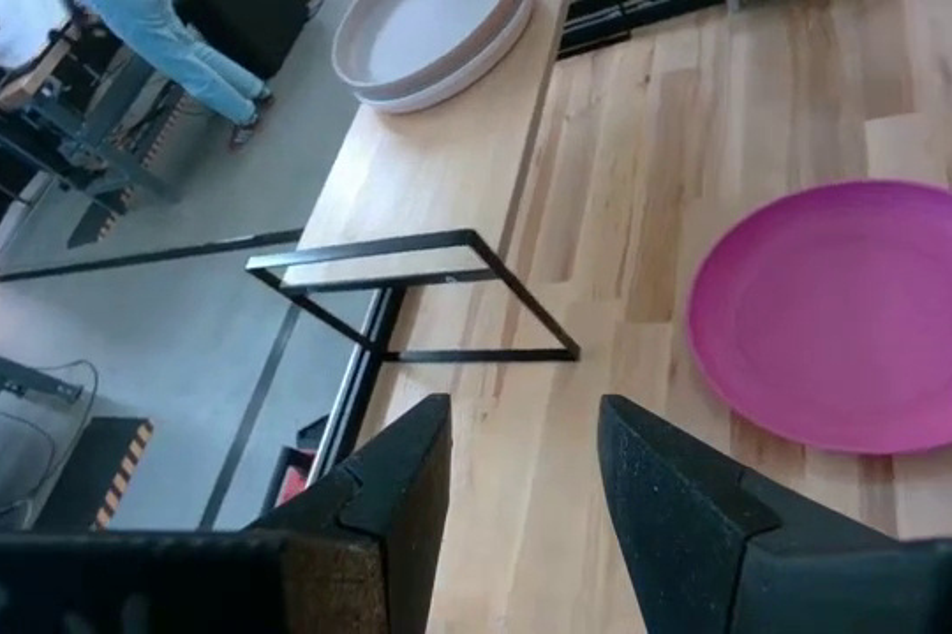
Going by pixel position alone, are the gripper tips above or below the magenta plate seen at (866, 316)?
below
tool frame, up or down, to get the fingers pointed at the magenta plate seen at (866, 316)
down
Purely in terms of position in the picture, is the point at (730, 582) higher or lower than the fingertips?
lower
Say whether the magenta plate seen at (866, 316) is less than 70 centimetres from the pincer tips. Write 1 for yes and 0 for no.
1
